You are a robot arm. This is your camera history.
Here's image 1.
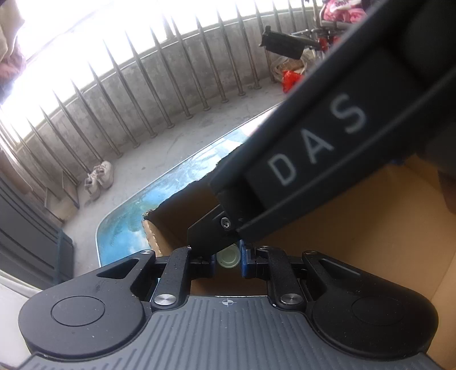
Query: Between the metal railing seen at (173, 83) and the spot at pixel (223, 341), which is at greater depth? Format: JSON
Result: {"answer": "metal railing seen at (173, 83)"}
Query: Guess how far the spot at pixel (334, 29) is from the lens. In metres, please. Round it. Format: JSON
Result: {"answer_m": 0.9}
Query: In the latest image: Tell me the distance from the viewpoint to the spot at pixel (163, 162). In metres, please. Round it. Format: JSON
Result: {"answer_m": 1.3}
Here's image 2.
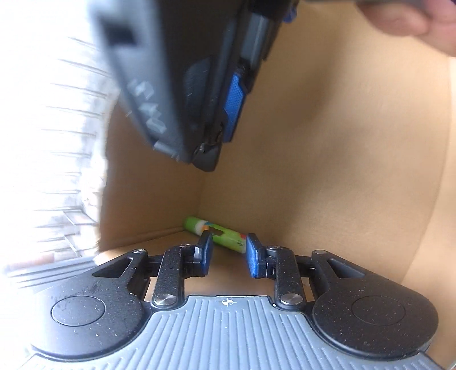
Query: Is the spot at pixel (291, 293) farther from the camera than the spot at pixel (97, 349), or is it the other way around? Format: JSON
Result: {"answer": "spot at pixel (291, 293)"}
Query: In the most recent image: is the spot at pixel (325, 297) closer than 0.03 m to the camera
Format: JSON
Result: {"answer": false}
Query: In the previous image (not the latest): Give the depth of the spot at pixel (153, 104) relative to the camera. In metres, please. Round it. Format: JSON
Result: {"answer_m": 1.4}
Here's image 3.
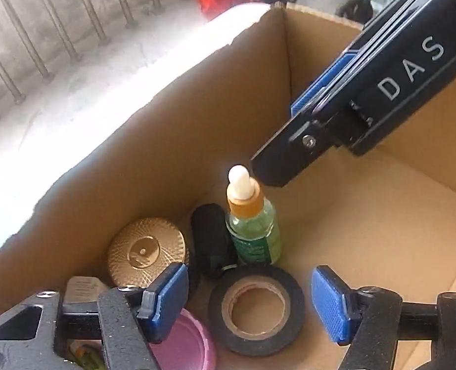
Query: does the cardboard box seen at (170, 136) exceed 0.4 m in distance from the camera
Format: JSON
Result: {"answer": false}
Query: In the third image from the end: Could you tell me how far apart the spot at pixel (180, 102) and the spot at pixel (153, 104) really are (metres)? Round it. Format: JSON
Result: {"answer_m": 0.2}
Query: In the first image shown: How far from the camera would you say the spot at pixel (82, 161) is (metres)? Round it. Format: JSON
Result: {"answer_m": 1.4}
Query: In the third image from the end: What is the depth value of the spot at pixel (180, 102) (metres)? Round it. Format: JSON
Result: {"answer_m": 1.5}
